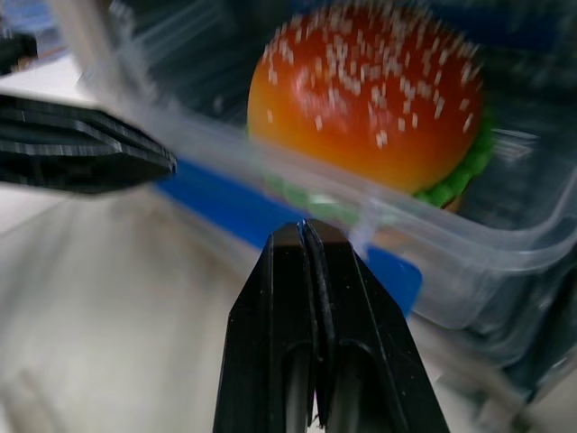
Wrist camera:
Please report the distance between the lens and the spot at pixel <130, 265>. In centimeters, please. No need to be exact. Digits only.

22

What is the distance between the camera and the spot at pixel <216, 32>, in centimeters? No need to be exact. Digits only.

23

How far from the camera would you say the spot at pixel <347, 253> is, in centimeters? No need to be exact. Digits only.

8

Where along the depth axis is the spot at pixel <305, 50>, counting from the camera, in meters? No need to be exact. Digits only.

0.14

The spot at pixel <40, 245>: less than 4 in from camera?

No.

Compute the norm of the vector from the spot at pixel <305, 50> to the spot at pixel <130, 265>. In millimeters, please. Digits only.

165

